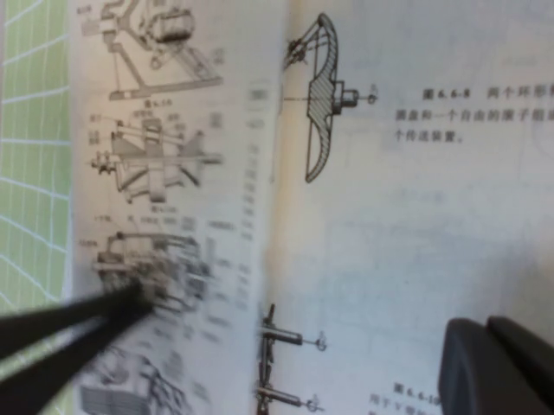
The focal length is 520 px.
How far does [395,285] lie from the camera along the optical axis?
0.138 meters

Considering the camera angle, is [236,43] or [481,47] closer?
[481,47]

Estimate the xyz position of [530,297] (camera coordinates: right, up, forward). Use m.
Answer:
(0.056, -0.017, 0.116)

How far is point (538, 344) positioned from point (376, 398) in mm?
53

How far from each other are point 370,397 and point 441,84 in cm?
8.4

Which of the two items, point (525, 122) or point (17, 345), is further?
point (17, 345)

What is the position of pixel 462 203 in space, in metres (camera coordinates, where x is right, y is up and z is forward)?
(0.044, 0.004, 0.125)

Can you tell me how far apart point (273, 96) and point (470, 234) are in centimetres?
7.3

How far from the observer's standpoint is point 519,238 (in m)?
0.117

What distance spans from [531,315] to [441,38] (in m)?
0.068

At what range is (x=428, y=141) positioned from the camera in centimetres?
13.0

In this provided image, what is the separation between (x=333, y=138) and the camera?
0.488ft

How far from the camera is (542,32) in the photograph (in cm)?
11.3

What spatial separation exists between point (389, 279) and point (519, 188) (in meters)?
0.040

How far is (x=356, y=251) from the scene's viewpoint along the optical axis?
0.477 feet

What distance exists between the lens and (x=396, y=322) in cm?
13.8

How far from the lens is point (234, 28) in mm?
172

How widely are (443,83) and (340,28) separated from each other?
0.116ft

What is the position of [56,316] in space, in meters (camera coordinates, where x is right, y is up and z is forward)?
(-0.072, -0.032, 0.174)

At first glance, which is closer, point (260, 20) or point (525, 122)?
point (525, 122)

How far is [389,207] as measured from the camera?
138 millimetres
